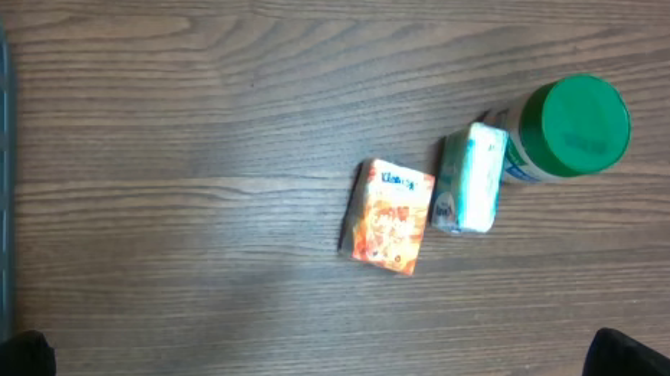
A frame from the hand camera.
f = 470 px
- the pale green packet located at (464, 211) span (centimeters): 8
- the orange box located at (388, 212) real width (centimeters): 6
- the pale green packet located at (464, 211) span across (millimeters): 44
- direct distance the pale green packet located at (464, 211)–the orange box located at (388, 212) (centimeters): 5
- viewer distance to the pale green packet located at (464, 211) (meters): 0.32
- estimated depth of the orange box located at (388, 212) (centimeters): 33
